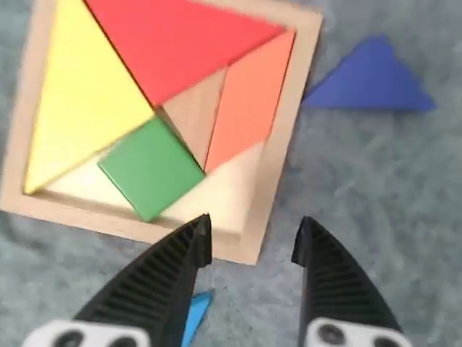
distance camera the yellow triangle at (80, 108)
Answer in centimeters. Roughly 14.7 cm.
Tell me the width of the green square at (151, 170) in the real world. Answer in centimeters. roughly 3.7 cm
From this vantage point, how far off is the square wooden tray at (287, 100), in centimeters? Estimated at 15.0 cm.
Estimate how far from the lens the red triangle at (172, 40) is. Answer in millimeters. The depth is 145 mm.
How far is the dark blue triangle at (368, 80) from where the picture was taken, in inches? Its depth is about 5.9 in.
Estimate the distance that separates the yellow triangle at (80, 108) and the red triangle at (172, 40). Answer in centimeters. Approximately 5.1 cm.
